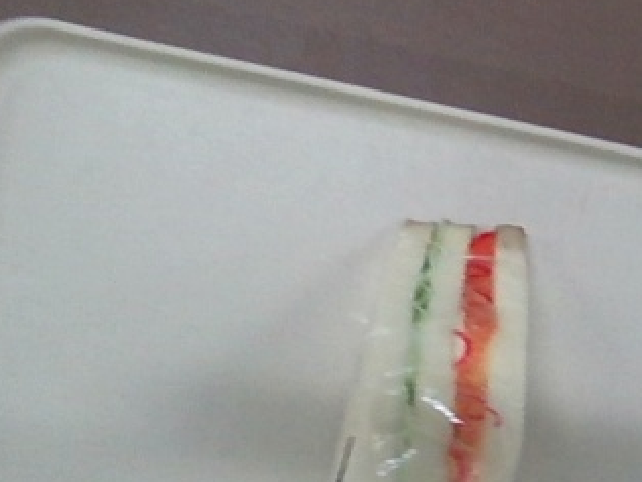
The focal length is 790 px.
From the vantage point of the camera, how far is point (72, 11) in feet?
1.02

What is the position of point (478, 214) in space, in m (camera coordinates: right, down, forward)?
(0.059, -0.010, 0.294)

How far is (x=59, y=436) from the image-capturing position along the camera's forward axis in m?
0.31

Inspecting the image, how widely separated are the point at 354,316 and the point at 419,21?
11.1 centimetres

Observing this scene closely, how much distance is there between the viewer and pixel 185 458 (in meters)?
0.30

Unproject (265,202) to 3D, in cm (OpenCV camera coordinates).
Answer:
(-2.0, -1.4, 30.2)

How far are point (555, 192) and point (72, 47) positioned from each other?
0.18 meters

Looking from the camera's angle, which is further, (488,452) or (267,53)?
(267,53)

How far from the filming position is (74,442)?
30.7 centimetres

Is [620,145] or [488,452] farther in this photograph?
[620,145]

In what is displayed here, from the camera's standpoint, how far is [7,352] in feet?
1.02

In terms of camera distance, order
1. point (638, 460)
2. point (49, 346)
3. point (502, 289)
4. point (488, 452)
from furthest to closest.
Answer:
point (49, 346)
point (638, 460)
point (502, 289)
point (488, 452)

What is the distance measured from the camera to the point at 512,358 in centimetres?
24.5

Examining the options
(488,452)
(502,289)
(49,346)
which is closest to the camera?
(488,452)

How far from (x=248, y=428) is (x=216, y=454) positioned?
0.02 m

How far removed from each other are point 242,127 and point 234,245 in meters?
0.04

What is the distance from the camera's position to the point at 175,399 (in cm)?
30.4

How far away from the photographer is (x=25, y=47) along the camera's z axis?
1.017 ft

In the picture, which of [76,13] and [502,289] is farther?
[76,13]

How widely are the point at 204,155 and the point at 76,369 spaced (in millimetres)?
93

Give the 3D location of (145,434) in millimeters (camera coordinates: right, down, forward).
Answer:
(-66, 73, 305)

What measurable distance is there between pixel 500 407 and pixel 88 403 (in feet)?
0.52

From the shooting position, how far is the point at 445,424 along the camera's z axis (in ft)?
0.78
